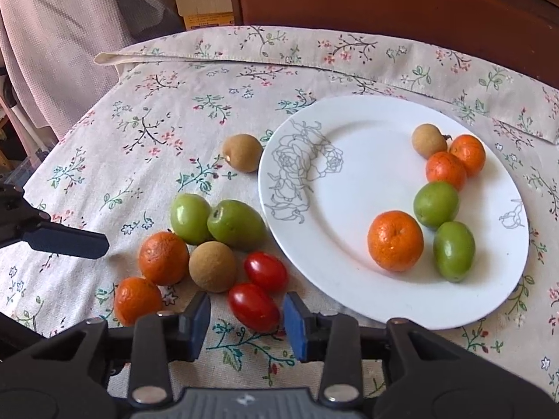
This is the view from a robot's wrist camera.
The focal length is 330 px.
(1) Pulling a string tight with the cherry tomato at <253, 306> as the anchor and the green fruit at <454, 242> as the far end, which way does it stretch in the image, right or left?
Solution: right
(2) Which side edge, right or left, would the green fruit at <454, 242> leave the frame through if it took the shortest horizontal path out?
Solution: right
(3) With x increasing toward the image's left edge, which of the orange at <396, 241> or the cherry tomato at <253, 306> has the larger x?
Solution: the cherry tomato
